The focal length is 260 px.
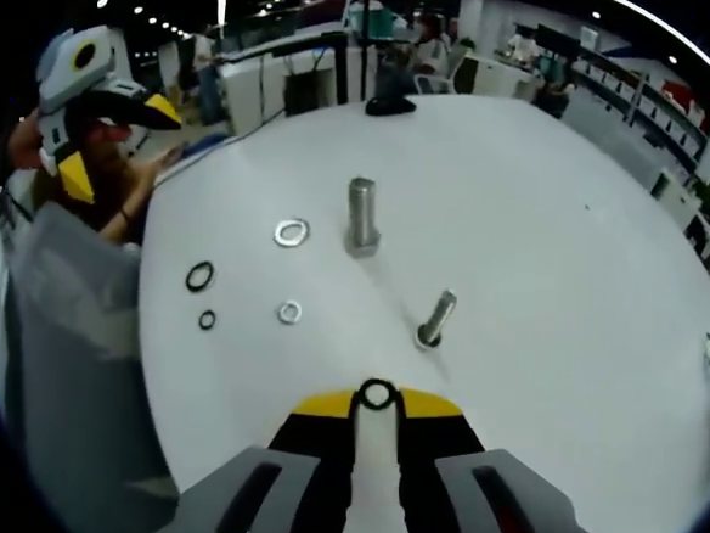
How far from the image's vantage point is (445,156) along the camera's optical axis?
33.9 centimetres

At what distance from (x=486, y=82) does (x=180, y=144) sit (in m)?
3.353

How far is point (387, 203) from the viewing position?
0.887ft

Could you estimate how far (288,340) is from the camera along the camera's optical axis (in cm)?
18.1

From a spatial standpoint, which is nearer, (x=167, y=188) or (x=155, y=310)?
(x=155, y=310)

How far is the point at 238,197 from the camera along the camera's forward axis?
0.961 feet

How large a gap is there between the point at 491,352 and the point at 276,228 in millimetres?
226

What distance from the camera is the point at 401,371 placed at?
164 mm

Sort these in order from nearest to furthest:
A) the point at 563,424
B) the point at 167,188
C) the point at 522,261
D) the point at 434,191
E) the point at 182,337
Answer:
the point at 563,424
the point at 182,337
the point at 522,261
the point at 434,191
the point at 167,188

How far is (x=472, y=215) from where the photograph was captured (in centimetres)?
25.7

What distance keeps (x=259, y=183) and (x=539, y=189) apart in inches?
15.55

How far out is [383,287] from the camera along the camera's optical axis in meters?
0.206

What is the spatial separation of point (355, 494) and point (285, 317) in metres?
0.139

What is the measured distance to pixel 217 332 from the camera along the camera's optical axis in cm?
18.4

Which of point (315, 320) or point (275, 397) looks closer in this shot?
point (275, 397)

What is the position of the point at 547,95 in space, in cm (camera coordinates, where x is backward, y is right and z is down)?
(-232.2, 273.8, -256.0)

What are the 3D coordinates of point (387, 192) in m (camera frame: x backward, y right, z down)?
(-0.283, 0.036, -0.084)

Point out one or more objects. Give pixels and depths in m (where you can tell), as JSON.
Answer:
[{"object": "small bolt", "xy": [434, 318], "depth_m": 0.147}, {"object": "small washer", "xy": [377, 394]}, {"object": "large bolt", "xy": [360, 219], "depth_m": 0.200}, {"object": "counter", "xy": [579, 224], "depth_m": 0.256}]
